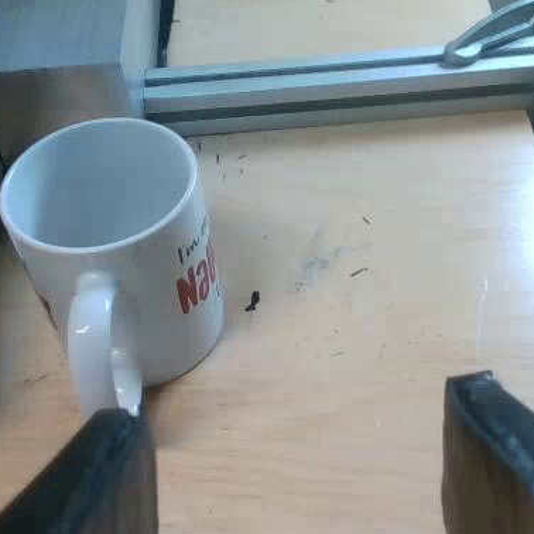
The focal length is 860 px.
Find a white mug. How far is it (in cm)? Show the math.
Position in the image: (102, 202)
Endpoints: (72, 126), (177, 375)
Apparent size = sqrt((177 - 72)^2 + (375 - 126)^2) = 270 px
Real size: about 12.1 cm
Depth = focal length * real size / apparent size = 860 * 12.1 / 270 = 38.5 cm
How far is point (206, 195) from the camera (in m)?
0.485
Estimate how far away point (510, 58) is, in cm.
50.2
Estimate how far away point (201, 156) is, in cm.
50.9
